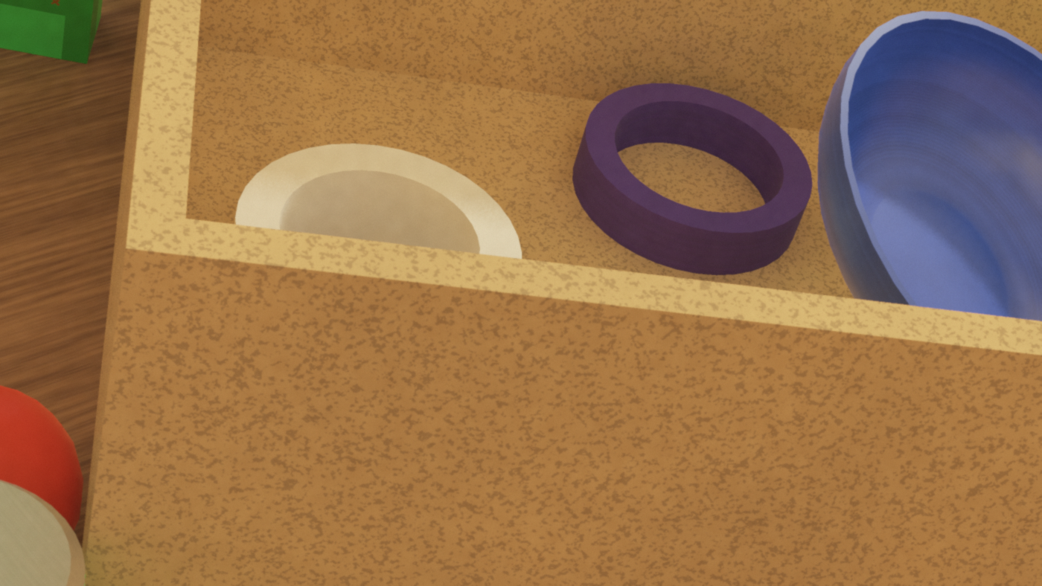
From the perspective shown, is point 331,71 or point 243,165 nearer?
point 243,165

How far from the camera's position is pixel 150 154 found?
0.513 metres

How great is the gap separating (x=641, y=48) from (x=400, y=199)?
17.7 centimetres

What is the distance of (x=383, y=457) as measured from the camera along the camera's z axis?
540mm

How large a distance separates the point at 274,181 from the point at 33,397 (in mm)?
121

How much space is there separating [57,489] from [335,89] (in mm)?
313

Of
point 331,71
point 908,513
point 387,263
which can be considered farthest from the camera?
point 331,71

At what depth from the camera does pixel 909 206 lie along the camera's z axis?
0.727 m

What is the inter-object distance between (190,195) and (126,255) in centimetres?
35.7

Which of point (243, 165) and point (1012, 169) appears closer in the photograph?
point (1012, 169)

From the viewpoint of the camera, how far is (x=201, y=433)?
52.9cm

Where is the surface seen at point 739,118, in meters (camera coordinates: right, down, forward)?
(0.098, -0.078, 0.925)

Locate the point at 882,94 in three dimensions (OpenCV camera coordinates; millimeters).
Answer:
(126, -70, 724)

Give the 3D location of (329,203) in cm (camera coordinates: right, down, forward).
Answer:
(-7.4, -3.5, 80.5)

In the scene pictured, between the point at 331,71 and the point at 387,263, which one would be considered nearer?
the point at 387,263

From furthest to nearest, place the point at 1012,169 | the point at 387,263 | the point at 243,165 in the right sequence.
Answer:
the point at 243,165
the point at 1012,169
the point at 387,263

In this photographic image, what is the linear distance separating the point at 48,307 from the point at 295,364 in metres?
0.291

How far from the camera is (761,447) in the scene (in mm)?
548

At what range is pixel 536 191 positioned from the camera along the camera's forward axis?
2.929 ft

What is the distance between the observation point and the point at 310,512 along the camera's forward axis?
55.3 centimetres

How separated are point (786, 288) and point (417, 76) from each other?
0.194 metres

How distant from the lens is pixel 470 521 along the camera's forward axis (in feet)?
1.836

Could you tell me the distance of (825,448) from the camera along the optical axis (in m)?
0.551
